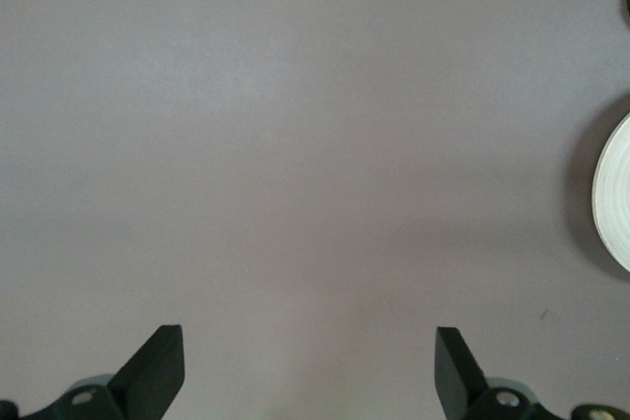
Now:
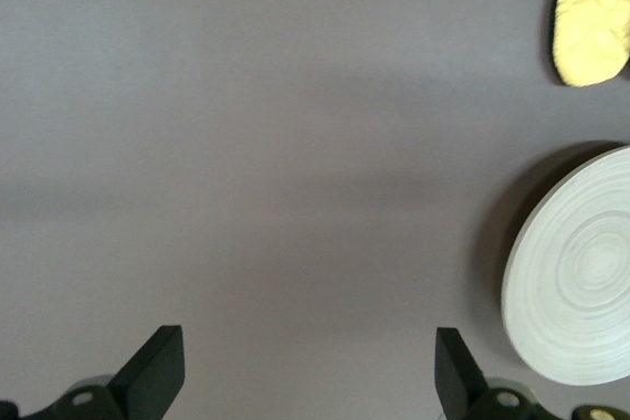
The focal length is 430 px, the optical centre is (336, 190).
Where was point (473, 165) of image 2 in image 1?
[566, 98]
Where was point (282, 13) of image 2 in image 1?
out of view
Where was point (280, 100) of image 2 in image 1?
[421, 49]
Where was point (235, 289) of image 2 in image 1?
[385, 184]
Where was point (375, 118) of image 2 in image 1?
[487, 62]
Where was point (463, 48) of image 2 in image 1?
[555, 9]
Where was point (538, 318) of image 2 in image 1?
[629, 227]
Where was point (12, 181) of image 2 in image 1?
[258, 101]
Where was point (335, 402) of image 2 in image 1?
[454, 288]
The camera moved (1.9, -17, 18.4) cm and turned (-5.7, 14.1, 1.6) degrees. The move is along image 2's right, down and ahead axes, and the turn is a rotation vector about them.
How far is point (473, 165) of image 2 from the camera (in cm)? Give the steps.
Match in image 1: (566, 98)
Lens distortion: small
With the camera's turn undone = (566, 98) rotated by (5.7, -14.1, -1.6) degrees = (445, 58)
Disparity in y = 58 − 165 = -107 px
Pixels from centre = 58 − 190 = -132 px
Depth = (focal length × move down − pixels from centre × move ahead) / disparity = (430 × (-17) − (-132) × 18.4) / (-107) = (-7310 − (-2428.8)) / (-107) = -4881.2 / (-107) = 45.6 cm
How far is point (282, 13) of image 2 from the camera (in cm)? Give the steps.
Match in image 1: out of view, so can't triangulate
Depth ≈ 37.3 cm
